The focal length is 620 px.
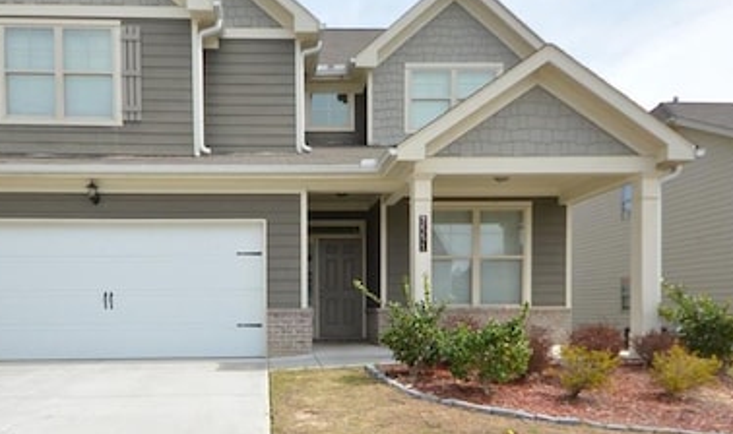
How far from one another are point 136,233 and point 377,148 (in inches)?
189

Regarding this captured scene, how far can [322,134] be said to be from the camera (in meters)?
12.3

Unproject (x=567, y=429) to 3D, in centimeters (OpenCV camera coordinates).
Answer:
(183, 196, 616)

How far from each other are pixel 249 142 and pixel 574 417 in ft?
22.0

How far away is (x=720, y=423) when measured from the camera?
264 inches

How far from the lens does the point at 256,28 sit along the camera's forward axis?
10.7 meters

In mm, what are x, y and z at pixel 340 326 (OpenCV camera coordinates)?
(-569, 2196, 12593)

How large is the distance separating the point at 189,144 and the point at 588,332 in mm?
6646

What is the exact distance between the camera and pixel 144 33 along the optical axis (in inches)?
382

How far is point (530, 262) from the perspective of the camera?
1210cm

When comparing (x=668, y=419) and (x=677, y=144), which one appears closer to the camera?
(x=668, y=419)

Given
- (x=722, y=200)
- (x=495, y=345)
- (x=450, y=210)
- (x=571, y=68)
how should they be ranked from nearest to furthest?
(x=495, y=345) → (x=571, y=68) → (x=450, y=210) → (x=722, y=200)

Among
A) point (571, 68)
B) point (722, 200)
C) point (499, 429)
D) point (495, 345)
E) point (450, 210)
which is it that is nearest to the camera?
point (499, 429)

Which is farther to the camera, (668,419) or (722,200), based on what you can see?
(722,200)

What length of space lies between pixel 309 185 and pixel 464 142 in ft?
8.23

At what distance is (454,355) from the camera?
23.7 ft

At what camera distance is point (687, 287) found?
1691 centimetres

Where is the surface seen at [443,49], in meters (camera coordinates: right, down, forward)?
(1.48, -3.34, 12.39)

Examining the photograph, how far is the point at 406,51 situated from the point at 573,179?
13.3 feet

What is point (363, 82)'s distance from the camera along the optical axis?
12291mm

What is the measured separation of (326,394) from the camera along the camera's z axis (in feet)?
23.5

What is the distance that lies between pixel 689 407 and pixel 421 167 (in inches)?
167
